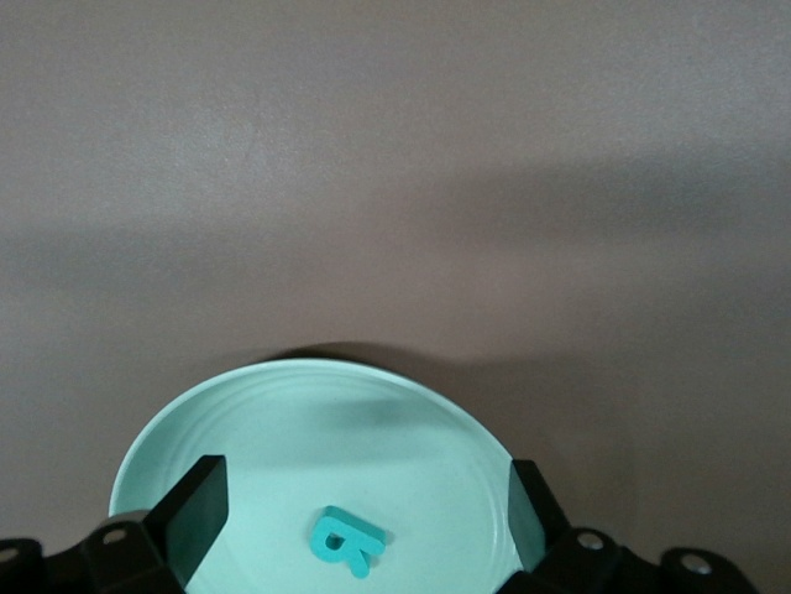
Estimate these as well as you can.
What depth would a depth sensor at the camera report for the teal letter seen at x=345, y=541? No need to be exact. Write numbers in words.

Twenty-three centimetres.

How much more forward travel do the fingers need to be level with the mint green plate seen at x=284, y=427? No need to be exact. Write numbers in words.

Six centimetres.

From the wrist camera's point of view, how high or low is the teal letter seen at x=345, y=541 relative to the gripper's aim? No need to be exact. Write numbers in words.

Six centimetres down.

